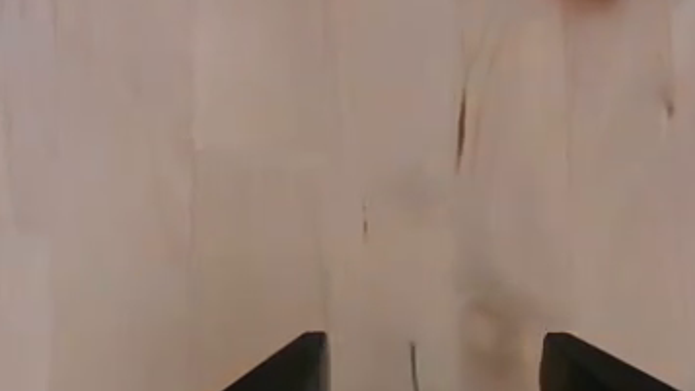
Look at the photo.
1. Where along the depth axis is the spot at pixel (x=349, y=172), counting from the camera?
22.9 centimetres
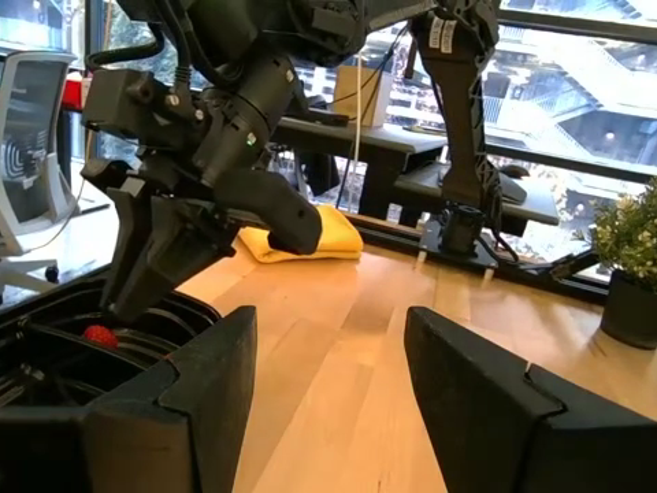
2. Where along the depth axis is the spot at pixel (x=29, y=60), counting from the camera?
138.8 centimetres
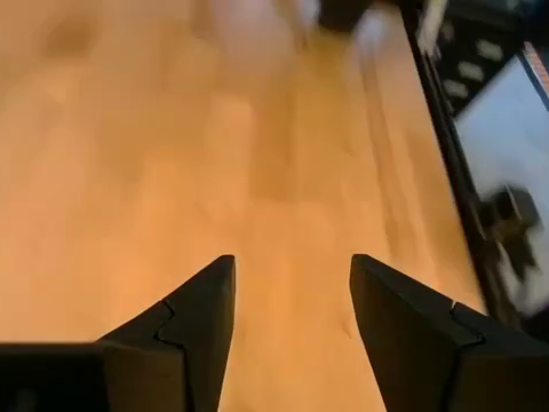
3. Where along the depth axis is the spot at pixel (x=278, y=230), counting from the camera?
35.1 centimetres
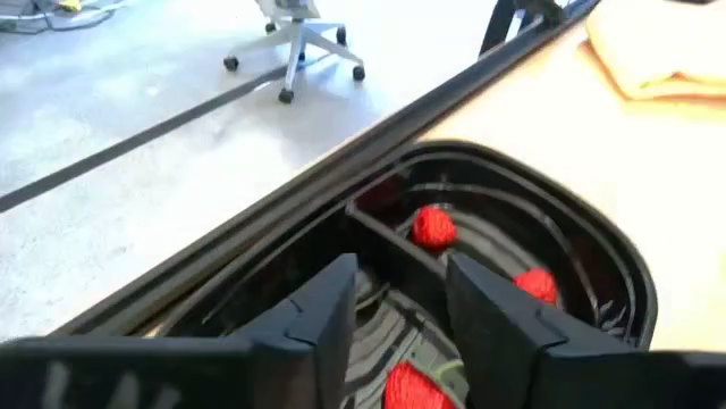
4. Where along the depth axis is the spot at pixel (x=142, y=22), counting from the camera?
215.7 centimetres
